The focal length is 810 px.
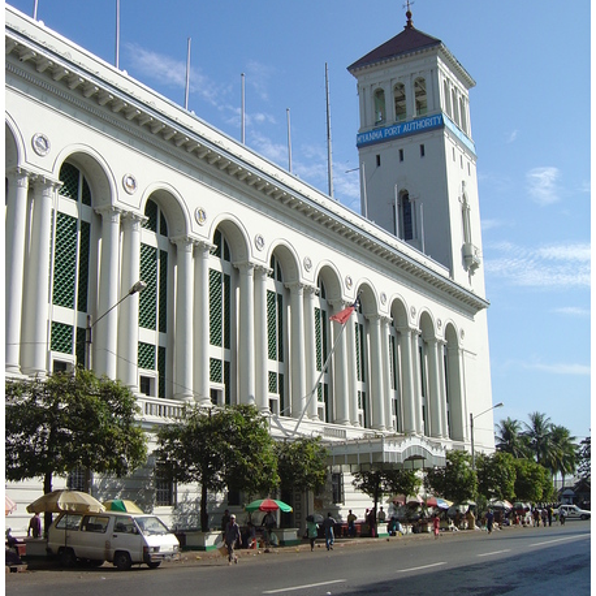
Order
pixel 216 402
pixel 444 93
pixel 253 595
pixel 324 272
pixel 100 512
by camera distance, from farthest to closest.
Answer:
1. pixel 444 93
2. pixel 324 272
3. pixel 216 402
4. pixel 100 512
5. pixel 253 595

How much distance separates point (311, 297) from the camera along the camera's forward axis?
4738 centimetres

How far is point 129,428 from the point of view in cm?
2625

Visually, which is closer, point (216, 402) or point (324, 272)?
point (216, 402)

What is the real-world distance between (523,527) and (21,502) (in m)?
38.5

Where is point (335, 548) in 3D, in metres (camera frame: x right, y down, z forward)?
(1.58, 10.64, 34.04)

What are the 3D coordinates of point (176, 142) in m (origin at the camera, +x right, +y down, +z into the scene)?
(-5.66, -7.24, 37.58)

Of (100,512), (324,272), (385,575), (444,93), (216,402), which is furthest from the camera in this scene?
(444,93)

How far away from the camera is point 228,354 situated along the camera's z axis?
4068 cm

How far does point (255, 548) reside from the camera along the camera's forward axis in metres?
31.9

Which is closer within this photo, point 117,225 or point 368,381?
point 117,225

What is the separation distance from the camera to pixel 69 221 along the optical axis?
33143mm

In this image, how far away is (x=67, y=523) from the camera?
23.7 metres

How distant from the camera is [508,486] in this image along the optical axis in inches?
2292

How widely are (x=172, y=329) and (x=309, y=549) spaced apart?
1166cm

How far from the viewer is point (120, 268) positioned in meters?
34.5

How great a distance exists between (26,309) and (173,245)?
1007 cm

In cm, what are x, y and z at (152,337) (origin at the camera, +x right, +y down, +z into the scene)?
(-651, 178, 3610)

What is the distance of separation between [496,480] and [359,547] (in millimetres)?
26113

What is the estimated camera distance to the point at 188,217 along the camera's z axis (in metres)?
38.0

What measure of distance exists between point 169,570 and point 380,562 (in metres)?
5.86

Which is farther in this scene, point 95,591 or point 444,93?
point 444,93

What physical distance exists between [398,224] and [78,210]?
133 feet
